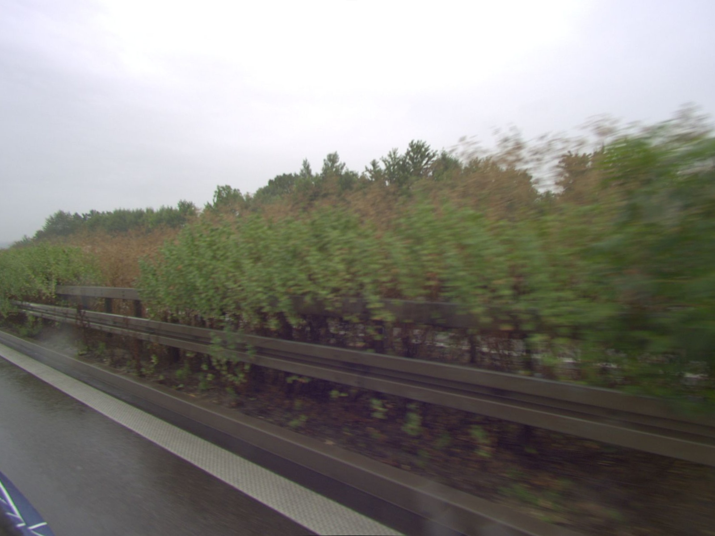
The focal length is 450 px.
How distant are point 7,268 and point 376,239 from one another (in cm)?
1362

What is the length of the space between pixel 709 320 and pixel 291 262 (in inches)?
128

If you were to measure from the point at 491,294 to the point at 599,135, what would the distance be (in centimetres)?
183

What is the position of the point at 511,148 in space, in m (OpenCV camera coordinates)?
(1.29, -0.97, 3.74)

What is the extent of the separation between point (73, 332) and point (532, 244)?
10431mm

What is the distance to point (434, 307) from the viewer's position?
3279mm

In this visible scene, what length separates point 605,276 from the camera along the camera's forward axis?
2.59 meters

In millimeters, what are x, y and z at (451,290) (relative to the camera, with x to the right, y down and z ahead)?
(650, 153, 3095)

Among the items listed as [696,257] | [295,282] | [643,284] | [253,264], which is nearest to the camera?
[696,257]

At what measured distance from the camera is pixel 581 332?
2.64 metres

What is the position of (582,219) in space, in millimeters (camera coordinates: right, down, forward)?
(1524, -320, 3029)

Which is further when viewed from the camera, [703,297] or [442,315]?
[442,315]

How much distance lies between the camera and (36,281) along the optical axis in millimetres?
9629

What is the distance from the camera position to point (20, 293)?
11.1 metres

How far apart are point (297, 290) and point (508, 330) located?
1.95 meters

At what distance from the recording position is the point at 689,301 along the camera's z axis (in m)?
2.30

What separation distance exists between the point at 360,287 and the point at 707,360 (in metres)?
2.26

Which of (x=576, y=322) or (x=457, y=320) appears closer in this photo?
(x=576, y=322)

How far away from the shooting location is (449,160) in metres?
4.37

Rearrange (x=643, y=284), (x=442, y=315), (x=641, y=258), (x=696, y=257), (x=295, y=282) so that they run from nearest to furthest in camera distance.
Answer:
(x=696, y=257) → (x=643, y=284) → (x=641, y=258) → (x=442, y=315) → (x=295, y=282)

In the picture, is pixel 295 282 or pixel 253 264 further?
pixel 253 264

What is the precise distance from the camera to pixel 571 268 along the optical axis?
2613mm

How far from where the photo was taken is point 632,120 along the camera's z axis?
9.57ft
